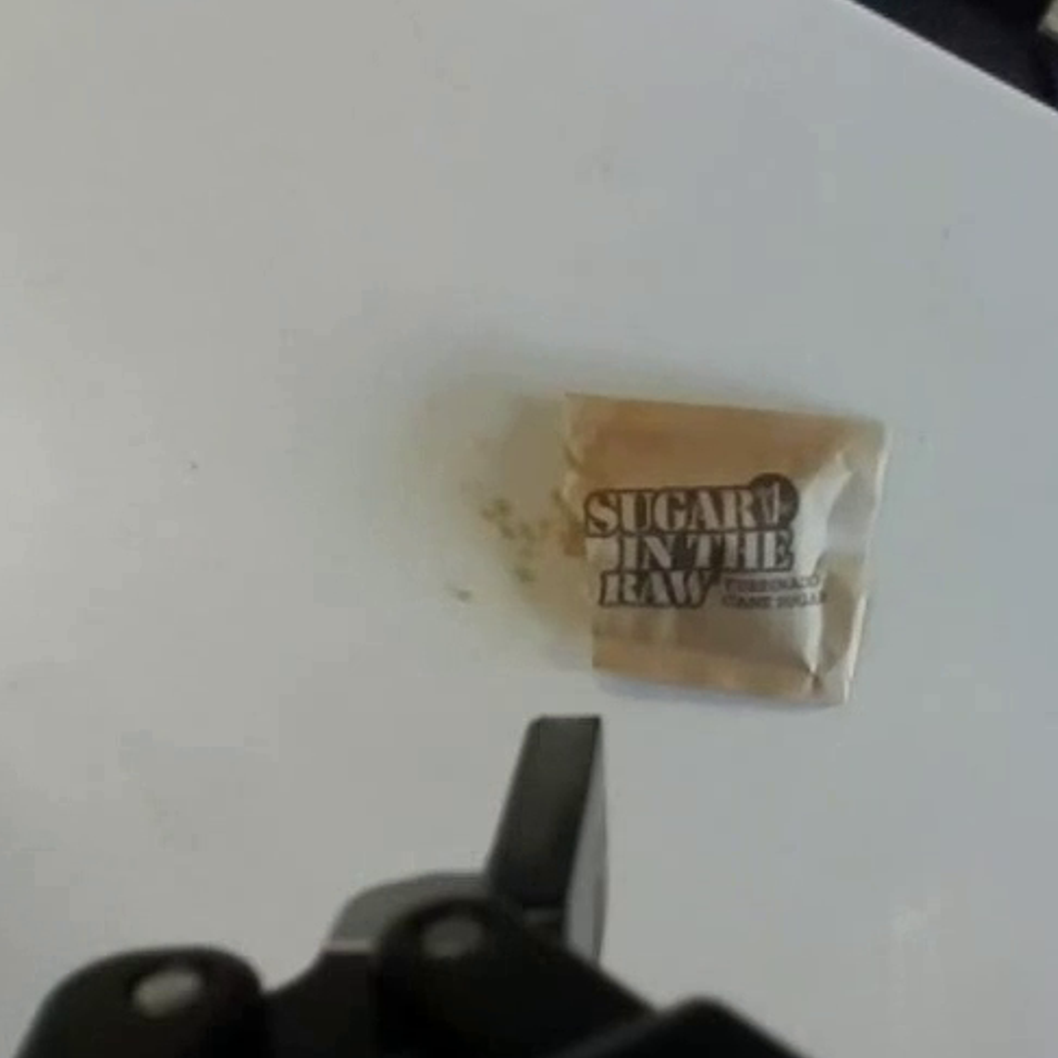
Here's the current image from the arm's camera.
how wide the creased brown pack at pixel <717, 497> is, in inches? 2.0in
